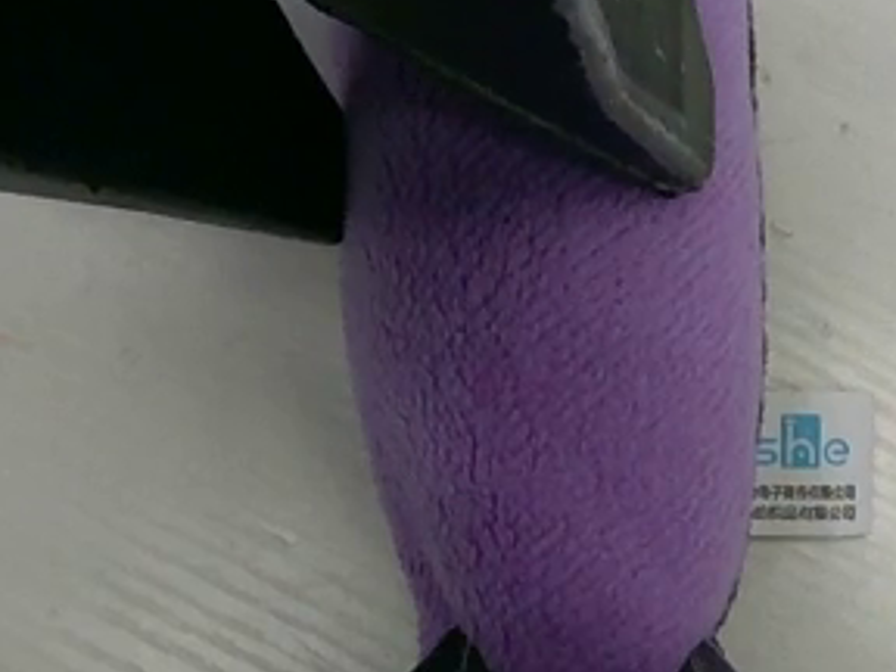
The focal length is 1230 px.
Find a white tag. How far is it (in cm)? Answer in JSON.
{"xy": [819, 437], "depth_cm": 17.6}
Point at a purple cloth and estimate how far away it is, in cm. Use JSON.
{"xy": [549, 318], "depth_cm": 12.6}
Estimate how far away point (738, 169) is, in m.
0.136
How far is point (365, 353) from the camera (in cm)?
13.8
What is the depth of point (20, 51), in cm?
11.0
